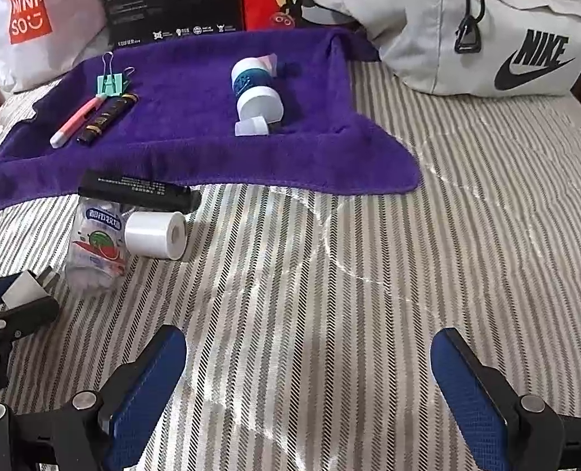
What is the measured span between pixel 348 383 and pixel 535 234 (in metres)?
0.172

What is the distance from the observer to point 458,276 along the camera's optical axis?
0.624ft

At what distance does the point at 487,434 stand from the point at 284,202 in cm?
19.0

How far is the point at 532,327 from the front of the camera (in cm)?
16.5

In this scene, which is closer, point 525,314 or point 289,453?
point 289,453

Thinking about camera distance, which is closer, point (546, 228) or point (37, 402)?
point (37, 402)

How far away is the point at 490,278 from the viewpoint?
7.39 inches

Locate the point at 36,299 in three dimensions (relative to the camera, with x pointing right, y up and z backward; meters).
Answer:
(-0.162, -0.040, -0.173)

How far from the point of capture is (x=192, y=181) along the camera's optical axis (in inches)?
9.56

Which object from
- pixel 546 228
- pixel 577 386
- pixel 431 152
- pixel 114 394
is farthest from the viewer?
pixel 431 152

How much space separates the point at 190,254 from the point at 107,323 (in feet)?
0.228

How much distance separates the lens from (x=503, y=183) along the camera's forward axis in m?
0.235

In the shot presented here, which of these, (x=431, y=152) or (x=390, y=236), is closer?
(x=390, y=236)

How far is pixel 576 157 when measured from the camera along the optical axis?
0.256 metres

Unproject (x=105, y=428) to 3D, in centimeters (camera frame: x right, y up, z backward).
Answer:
(-4.3, -4.4, -6.3)

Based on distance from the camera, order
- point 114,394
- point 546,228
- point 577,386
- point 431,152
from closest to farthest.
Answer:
point 114,394
point 577,386
point 546,228
point 431,152

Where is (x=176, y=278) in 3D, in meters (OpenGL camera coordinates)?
(-0.069, -0.026, -0.201)

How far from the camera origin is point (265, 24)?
38.4 centimetres

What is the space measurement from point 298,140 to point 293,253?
0.071 m

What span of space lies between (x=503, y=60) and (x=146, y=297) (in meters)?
0.364

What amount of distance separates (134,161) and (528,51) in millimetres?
374

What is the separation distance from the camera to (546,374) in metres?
0.146

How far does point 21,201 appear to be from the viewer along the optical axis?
0.257m
